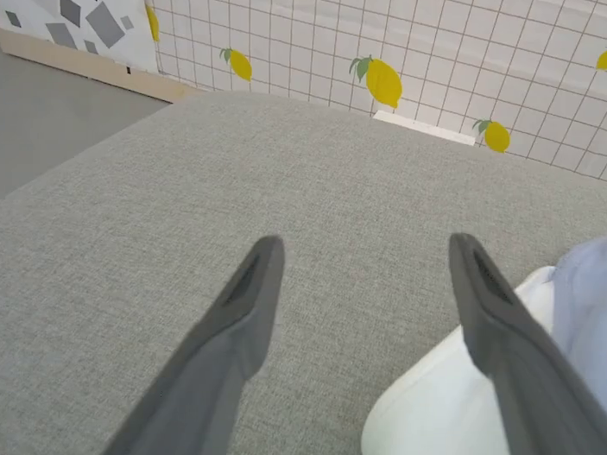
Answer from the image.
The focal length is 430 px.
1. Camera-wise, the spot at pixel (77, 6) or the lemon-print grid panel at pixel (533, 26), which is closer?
Between the spot at pixel (77, 6) and the lemon-print grid panel at pixel (533, 26), the lens is nearest to the lemon-print grid panel at pixel (533, 26).
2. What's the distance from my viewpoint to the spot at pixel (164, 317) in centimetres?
The depth at the spot at pixel (164, 317) is 20.9 centimetres.
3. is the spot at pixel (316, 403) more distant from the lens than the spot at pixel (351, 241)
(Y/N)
N
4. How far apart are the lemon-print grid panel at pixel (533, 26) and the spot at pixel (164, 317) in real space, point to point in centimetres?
The vector from the lemon-print grid panel at pixel (533, 26) to the spot at pixel (164, 317) has a length of 79.1 centimetres.
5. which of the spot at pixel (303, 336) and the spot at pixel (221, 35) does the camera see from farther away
Measured from the camera, the farther of the spot at pixel (303, 336) and the spot at pixel (221, 35) is the spot at pixel (221, 35).
